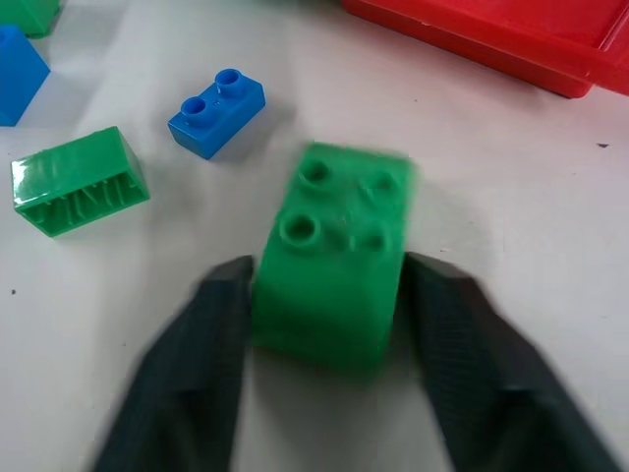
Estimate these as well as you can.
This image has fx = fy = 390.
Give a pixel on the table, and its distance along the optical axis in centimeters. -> (x=550, y=177), 12.2 cm
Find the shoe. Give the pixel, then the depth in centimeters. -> not in frame
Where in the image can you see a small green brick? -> (x=78, y=193)
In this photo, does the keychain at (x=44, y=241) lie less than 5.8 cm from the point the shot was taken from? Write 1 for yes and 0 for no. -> keychain not visible
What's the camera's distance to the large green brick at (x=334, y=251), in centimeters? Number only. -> 9.0
